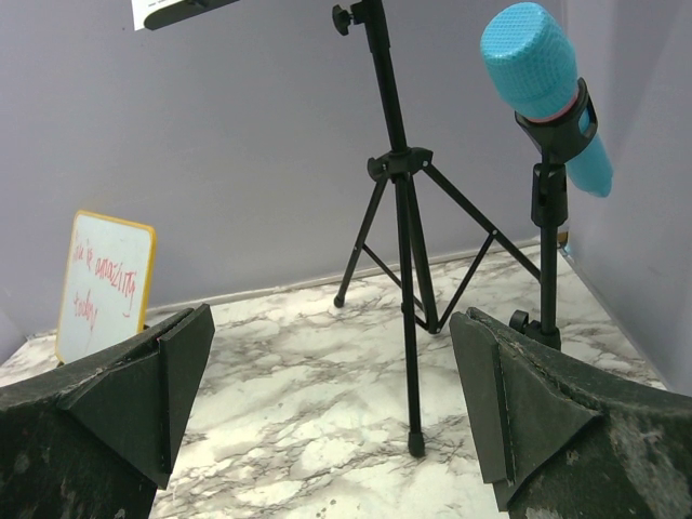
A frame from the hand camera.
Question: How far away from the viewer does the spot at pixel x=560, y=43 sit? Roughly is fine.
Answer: 9 inches

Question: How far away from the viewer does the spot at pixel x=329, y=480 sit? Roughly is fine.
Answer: 18 inches

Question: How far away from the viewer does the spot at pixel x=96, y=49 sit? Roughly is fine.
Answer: 25 inches

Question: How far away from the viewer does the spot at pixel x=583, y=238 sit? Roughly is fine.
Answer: 28 inches

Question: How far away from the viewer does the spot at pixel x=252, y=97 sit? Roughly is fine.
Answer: 26 inches

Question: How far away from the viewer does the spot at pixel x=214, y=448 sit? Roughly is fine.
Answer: 21 inches

